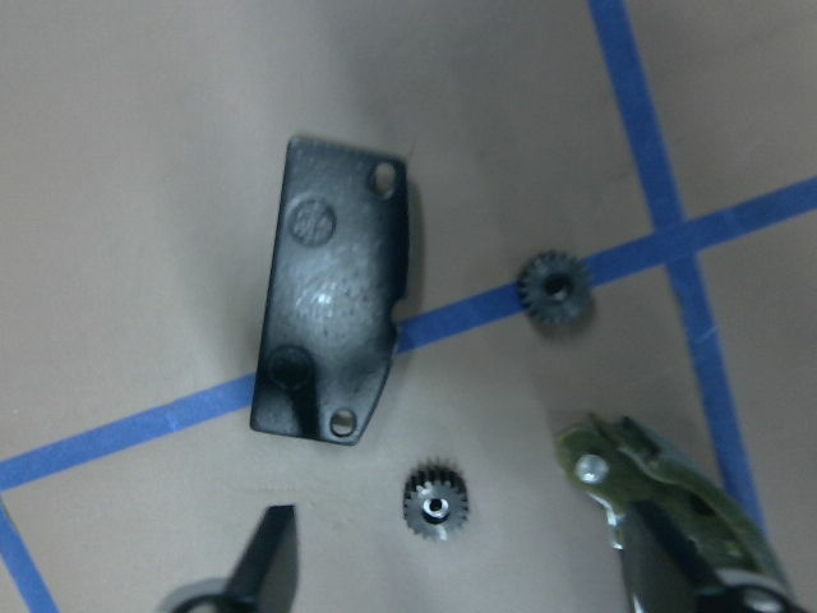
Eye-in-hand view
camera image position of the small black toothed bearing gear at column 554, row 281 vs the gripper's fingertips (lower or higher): Higher.
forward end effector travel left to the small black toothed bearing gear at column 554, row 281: 26 mm.
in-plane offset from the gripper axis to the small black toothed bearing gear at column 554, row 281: Right: 30 mm, then up: 63 mm.
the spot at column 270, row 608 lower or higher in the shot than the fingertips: Lower.
